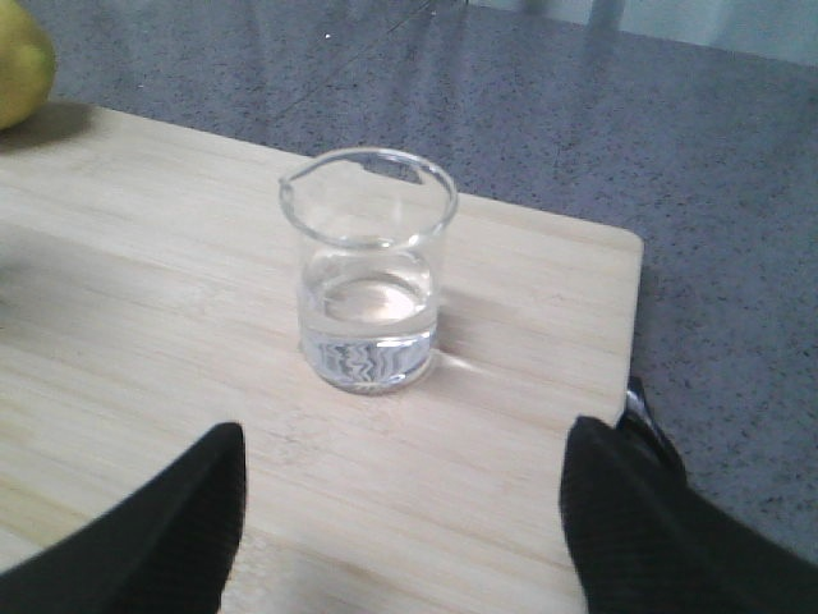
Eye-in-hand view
Operator: how far left-right is the lemon relative to the hand
1. left 6.5in 2. right 6.5in
Robot: 1.
Operator: Is the gripper going to be short of the lemon even after moving 20in in the direction it points?
1. No 2. Yes
Robot: 1.
